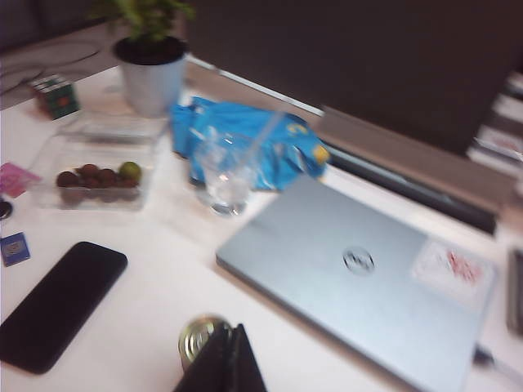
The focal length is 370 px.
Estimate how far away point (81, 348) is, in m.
0.416
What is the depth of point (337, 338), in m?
0.428
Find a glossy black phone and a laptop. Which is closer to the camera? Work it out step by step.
Glossy black phone: at (41, 328), depth ≈ 41.8 cm
Laptop: at (398, 293), depth ≈ 47.0 cm
Comparison: 41.8 < 47.0
Closer to the camera: glossy black phone
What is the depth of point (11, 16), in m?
2.788
